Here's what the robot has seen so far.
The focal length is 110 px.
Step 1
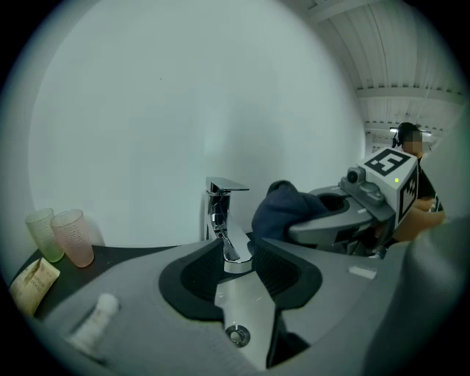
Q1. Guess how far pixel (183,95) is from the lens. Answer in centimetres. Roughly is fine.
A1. About 18 centimeters

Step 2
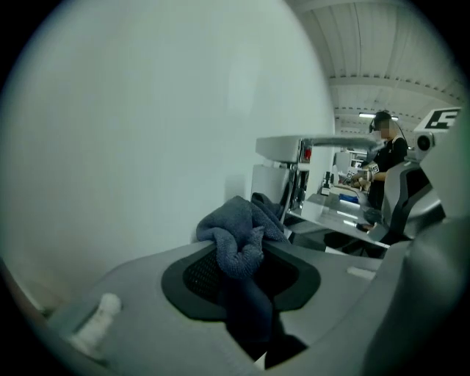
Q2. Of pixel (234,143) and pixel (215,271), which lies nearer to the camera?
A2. Pixel (215,271)

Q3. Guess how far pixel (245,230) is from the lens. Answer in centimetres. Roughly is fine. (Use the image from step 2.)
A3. About 10 centimeters

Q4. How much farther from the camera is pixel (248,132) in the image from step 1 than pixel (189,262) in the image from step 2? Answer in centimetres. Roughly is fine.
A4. 21 centimeters

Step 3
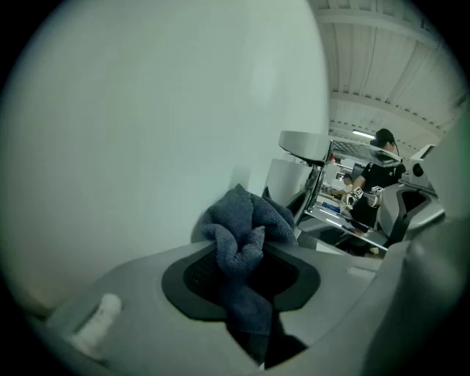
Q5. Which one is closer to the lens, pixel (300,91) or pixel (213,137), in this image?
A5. Pixel (213,137)

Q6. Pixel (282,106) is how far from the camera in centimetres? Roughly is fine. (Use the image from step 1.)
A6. About 31 centimeters

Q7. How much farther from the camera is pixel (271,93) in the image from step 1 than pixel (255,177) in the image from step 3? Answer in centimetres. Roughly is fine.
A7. 12 centimeters

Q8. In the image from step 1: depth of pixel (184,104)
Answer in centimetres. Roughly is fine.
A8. About 19 centimeters

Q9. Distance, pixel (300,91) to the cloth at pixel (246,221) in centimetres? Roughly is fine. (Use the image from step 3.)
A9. About 33 centimeters

